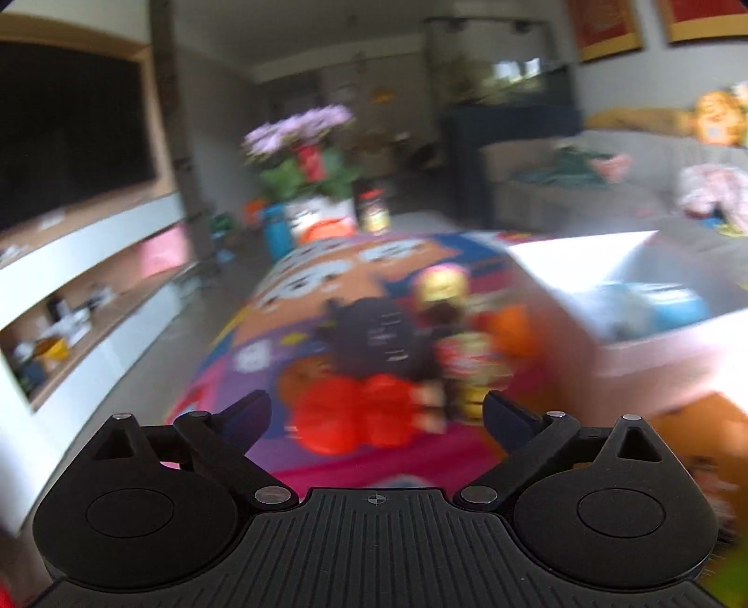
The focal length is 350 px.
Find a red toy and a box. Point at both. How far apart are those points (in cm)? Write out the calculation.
Red toy: pixel (351, 421), depth ≈ 19.6 cm
Box: pixel (655, 356), depth ≈ 15.6 cm
Offset across the image ≈ 18.3 cm
Depth offset = 19.6 - 15.6 = 4.0 cm
Total distance = √(offset across the image² + depth offset²) = √(18.3² + 4.0²) = 18.7 cm
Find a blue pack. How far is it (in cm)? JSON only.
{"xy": [673, 306], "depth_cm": 20.8}
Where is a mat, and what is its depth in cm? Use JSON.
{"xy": [327, 275], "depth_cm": 47.7}
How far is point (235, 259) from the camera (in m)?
2.911
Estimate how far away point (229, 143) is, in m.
3.279
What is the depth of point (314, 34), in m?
3.669
